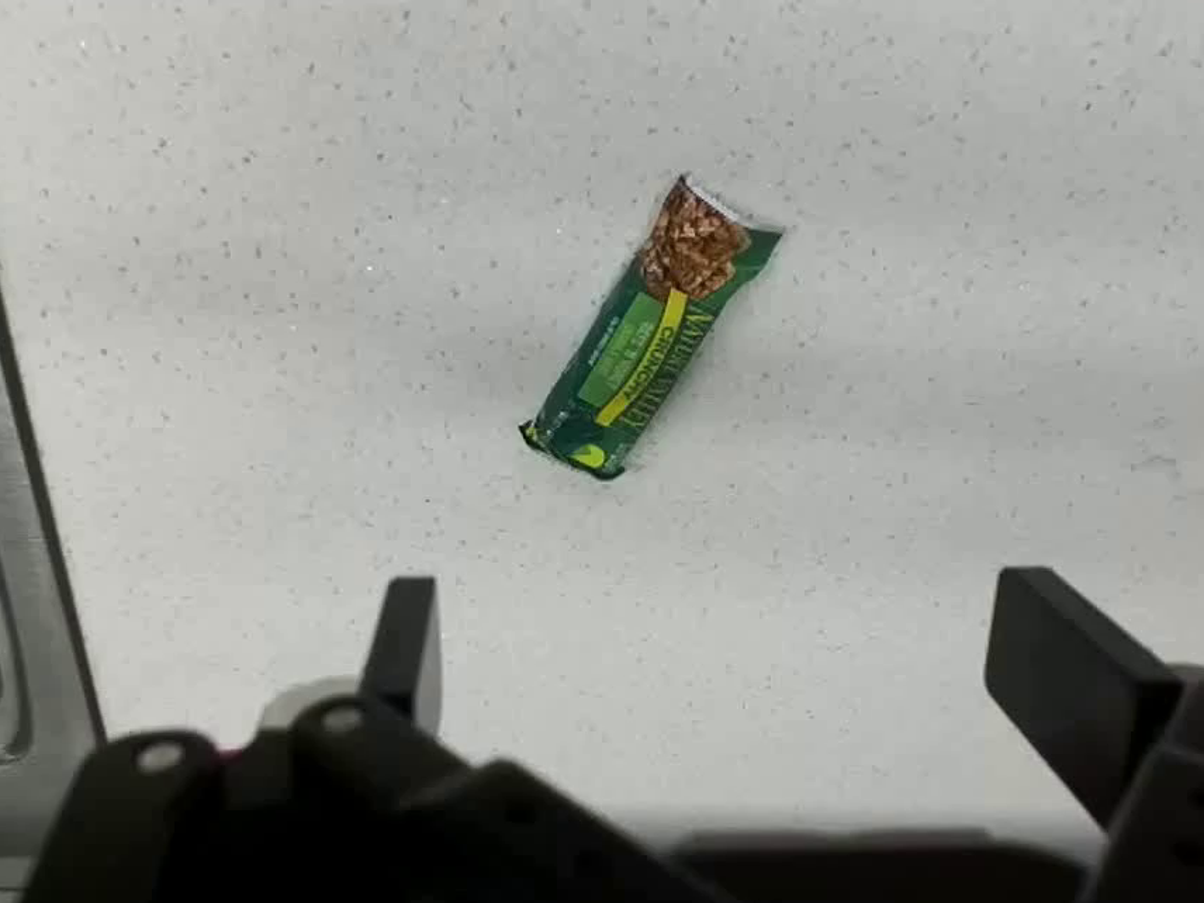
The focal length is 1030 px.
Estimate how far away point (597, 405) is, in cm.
43.3
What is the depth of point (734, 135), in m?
0.396
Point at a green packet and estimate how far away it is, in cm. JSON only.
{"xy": [709, 248], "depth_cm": 40.5}
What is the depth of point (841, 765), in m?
0.601
